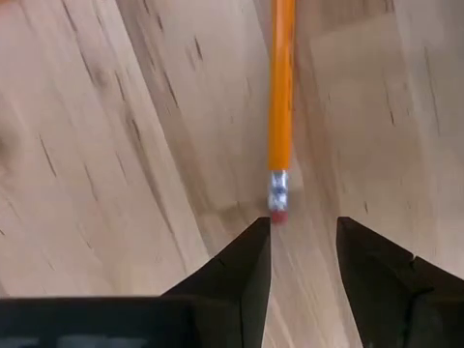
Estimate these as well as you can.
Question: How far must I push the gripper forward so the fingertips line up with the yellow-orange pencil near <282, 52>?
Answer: 0.013 metres from the fingertips.

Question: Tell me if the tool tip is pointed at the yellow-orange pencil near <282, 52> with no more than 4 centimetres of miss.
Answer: no

